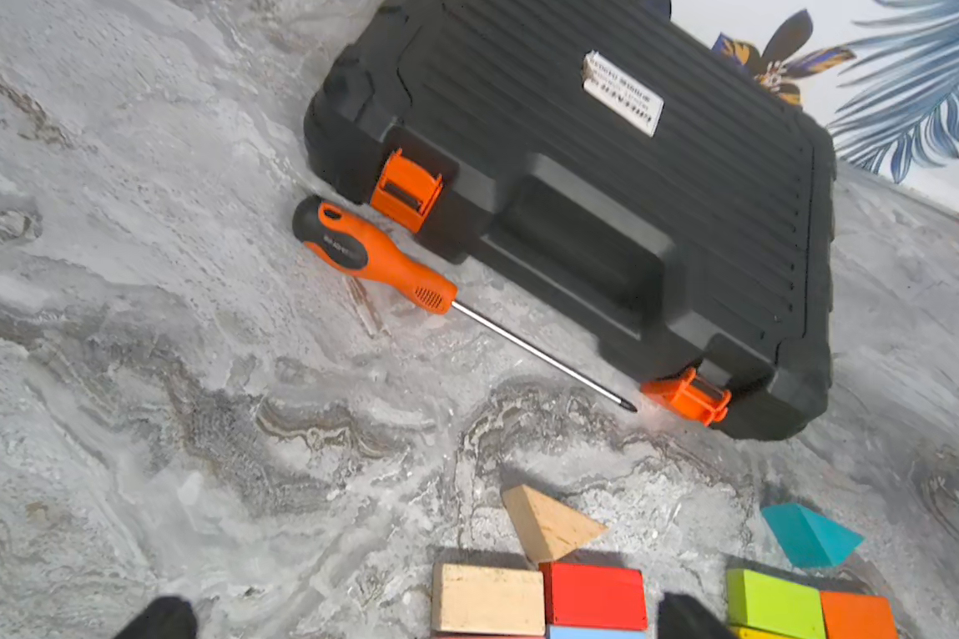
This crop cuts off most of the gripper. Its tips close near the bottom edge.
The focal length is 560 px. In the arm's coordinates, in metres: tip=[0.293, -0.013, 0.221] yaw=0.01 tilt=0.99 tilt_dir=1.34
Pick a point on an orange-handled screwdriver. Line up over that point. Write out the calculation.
Orange-handled screwdriver: at (349, 244)
Spot straight below the gripper: (283, 628)
Offset right in the image: about 0.013 m
Offset up in the image: about 0.191 m
Image right, in the arm's axes = (cos(yaw), sin(yaw)) = (cos(0.01), sin(0.01)) = (1.000, 0.010)
Image up, in the arm's axes = (-sin(yaw), cos(yaw)) = (-0.010, 1.000)
Move = offset right * image right + offset up * image up = 0.013 * (1.000, 0.010) + 0.191 * (-0.010, 1.000) = (0.011, 0.191) m
Goal = tip + move = (0.293, -0.013) + (0.011, 0.191) = (0.304, 0.178) m
Distance to move = sqrt(0.011^2 + 0.191^2) = 0.191 m
Lined up before the move (within 0.02 m)? 0.191 >= 0.02, so no
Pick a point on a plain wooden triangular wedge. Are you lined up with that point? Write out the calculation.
Plain wooden triangular wedge: at (554, 529)
Spot straight below the gripper: (283, 628)
Offset right in the image: about 0.144 m
Offset up in the image: about 0.046 m
Image right, in the arm's axes = (cos(yaw), sin(yaw)) = (cos(0.01), sin(0.01)) = (1.000, 0.010)
Image up, in the arm's axes = (-sin(yaw), cos(yaw)) = (-0.010, 1.000)
Move = offset right * image right + offset up * image up = 0.144 * (1.000, 0.010) + 0.046 * (-0.010, 1.000) = (0.144, 0.047) m
Goal = tip + move = (0.293, -0.013) + (0.144, 0.047) = (0.437, 0.034) m
Distance to move = sqrt(0.144^2 + 0.047^2) = 0.151 m
Lined up (within 0.02 m)? 0.151 >= 0.02, so no
